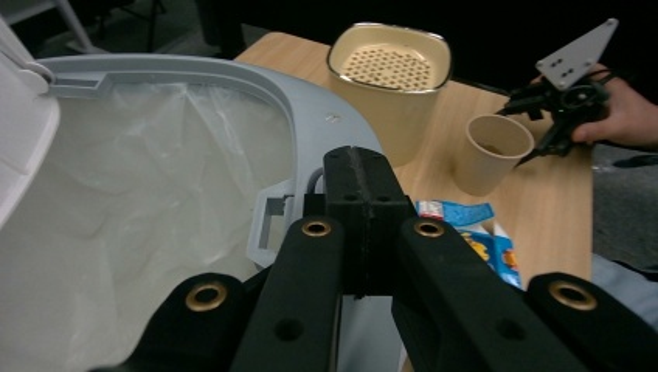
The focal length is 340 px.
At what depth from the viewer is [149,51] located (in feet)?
5.790

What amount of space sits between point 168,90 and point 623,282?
1.783 ft

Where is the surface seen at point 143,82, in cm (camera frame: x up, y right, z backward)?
(5.8, -10.4, -18.7)

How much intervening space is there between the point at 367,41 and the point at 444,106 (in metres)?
0.181

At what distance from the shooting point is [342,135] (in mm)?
127

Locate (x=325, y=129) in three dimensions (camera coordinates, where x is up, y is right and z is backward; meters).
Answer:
(0.022, -0.002, -0.129)

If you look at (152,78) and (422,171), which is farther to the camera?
(422,171)

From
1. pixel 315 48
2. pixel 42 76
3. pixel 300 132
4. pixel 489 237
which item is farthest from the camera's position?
pixel 315 48

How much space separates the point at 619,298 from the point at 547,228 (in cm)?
12.4

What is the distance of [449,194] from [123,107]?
36.7cm

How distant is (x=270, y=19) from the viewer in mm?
1441

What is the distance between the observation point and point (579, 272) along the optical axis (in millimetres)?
369

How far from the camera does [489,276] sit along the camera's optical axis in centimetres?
6.1

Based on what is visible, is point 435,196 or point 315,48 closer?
point 435,196

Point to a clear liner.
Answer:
(115,210)

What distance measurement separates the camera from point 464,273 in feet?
0.205

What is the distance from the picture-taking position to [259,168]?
0.660ft

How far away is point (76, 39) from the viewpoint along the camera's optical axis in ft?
5.765
